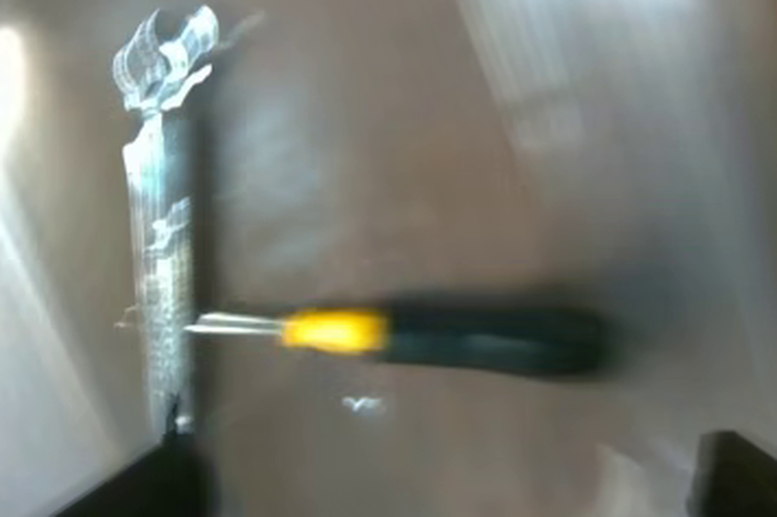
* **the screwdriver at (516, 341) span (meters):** 0.14
